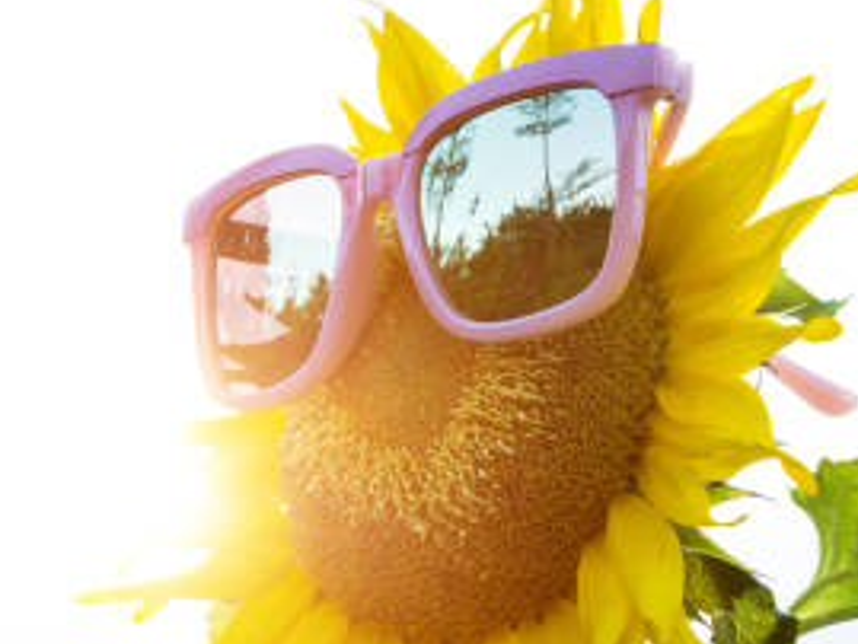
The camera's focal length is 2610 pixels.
Seen from the camera, the sunflower @ x=502, y=489 lies at a depth of 26.5 in.
From the lens, pixel x=253, y=196 is about 29.1 in away.
The distance between the lens and the pink sunglasses frame is 27.1 in.
The camera is separated from the sunflower center disk @ x=467, y=463 by 26.6 in.
Measured in 3D, the distance from the sunglasses lens @ x=521, y=205 to the pink sunglasses frame @ x=400, y=189 is 1.4 in.
From where the picture was taken, the sunglasses lens @ x=521, y=205 is about 26.5 in away.
